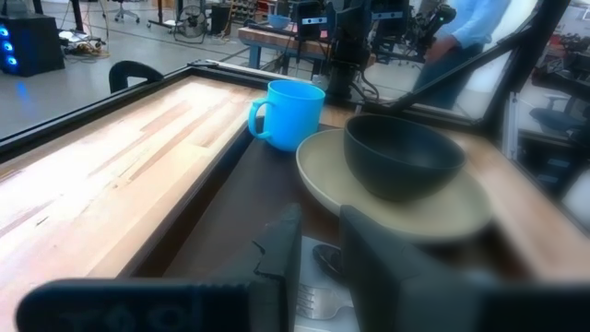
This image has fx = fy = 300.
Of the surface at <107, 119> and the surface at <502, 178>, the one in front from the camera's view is the surface at <107, 119>.
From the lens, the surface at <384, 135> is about 43.3 centimetres away.
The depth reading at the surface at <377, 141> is 43.1 centimetres.
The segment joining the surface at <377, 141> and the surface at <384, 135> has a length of 1.5 centimetres.
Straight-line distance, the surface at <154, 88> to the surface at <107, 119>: 17.1 centimetres.
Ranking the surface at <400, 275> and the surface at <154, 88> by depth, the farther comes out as the surface at <154, 88>.
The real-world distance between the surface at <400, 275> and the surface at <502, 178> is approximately 58.3 centimetres.
